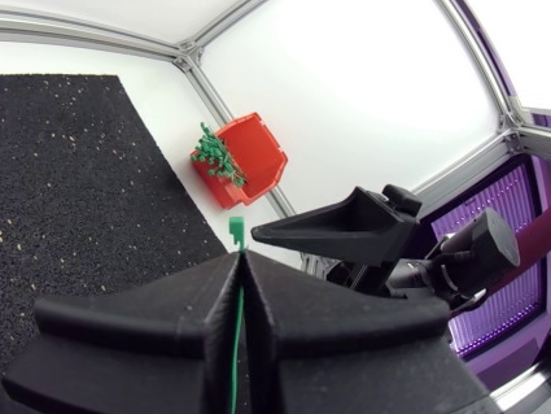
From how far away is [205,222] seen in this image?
48.5 centimetres

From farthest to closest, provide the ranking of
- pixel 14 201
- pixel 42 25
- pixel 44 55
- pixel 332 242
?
pixel 44 55, pixel 42 25, pixel 14 201, pixel 332 242

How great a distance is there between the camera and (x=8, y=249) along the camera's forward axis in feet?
0.574

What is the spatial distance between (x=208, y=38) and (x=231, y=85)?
15.5 centimetres

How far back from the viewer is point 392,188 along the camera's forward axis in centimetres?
18.0

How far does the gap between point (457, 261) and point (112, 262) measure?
0.348 metres

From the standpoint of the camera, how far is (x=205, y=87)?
76.3 centimetres

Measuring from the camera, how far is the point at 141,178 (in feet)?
1.283

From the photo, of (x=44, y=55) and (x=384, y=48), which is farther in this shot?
(x=384, y=48)

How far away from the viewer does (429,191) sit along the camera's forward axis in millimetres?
761

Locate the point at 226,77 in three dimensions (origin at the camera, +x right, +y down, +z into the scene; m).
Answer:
(-0.137, -0.373, 0.779)

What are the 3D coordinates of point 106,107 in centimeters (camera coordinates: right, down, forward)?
(-25.8, -15.1, 37.9)

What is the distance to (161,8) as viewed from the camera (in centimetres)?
50.3

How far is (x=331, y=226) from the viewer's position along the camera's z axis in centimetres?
19.7

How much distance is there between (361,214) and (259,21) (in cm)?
73.5

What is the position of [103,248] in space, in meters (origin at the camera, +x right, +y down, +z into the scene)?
(-0.185, 0.049, 0.279)

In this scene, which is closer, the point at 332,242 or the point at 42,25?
the point at 332,242

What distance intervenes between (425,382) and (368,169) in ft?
2.699

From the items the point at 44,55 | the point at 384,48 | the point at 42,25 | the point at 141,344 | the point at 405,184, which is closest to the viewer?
the point at 141,344

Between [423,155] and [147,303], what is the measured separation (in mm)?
862

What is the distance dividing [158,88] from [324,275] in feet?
2.141

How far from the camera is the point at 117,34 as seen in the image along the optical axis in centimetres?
44.9

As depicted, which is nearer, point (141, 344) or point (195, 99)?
point (141, 344)
